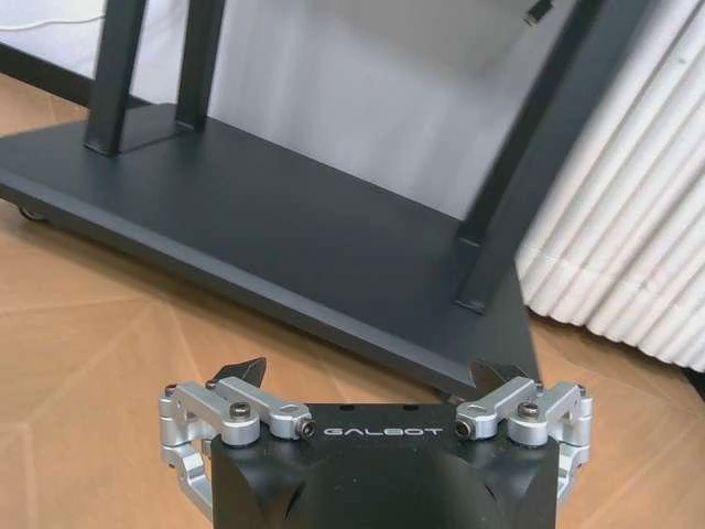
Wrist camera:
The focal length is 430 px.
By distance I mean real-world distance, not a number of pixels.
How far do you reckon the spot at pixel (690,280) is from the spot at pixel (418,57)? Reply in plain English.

Straight-line distance, the spot at pixel (690,280) to the spot at pixel (418,57): 22 in.

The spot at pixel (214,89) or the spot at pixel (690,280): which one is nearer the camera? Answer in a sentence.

Between the spot at pixel (214,89) and the spot at pixel (690,280), the one more in the foreground is the spot at pixel (690,280).

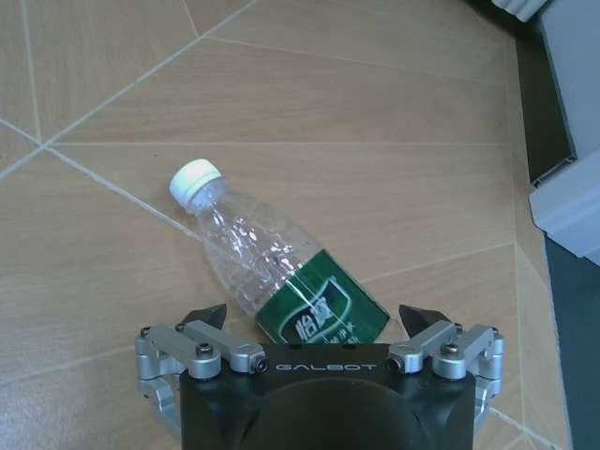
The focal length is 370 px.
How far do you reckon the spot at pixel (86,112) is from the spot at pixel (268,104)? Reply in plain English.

Straight-line distance, the spot at pixel (86,112) to the spot at pixel (268,104): 6 in.

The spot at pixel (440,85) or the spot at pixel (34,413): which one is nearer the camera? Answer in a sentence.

Between the spot at pixel (440,85) and the spot at pixel (34,413), the one more in the foreground is the spot at pixel (34,413).

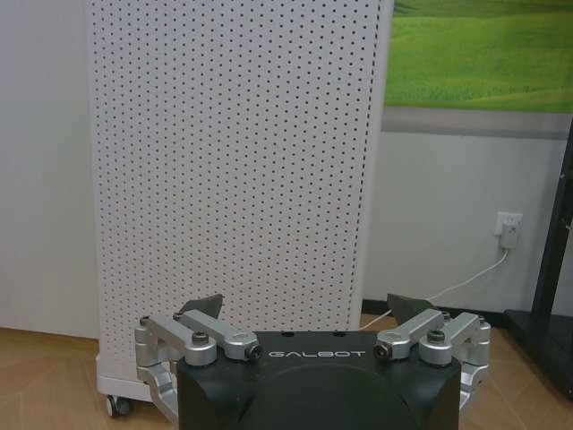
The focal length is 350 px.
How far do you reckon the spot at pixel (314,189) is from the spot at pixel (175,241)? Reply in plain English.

Straight-line distance, the spot at pixel (314,189) to the spot at pixel (175,241): 11 in.

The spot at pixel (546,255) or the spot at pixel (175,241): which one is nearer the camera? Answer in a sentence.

Between the spot at pixel (546,255) and the spot at pixel (175,241), the one more in the foreground is the spot at pixel (175,241).

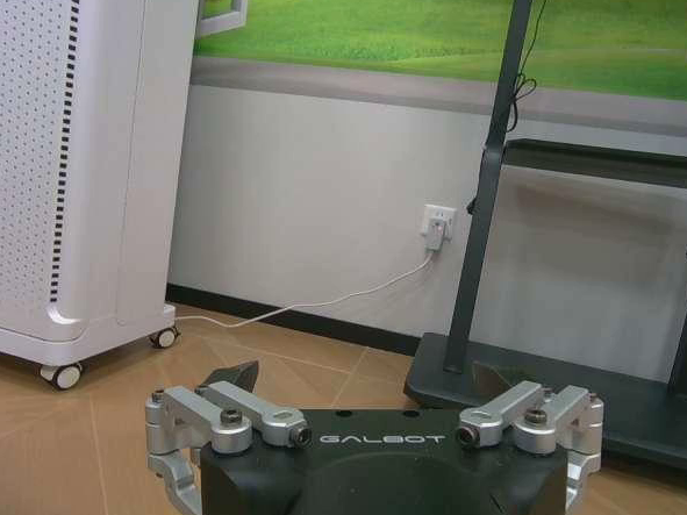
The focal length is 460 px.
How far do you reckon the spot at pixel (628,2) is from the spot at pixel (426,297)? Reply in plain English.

Straight-line distance, the spot at pixel (628,2) to the spot at pixel (426,297): 35 in.

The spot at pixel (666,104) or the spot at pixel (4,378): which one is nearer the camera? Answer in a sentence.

Between the spot at pixel (666,104) and the spot at pixel (4,378), the one more in the foreground is the spot at pixel (4,378).

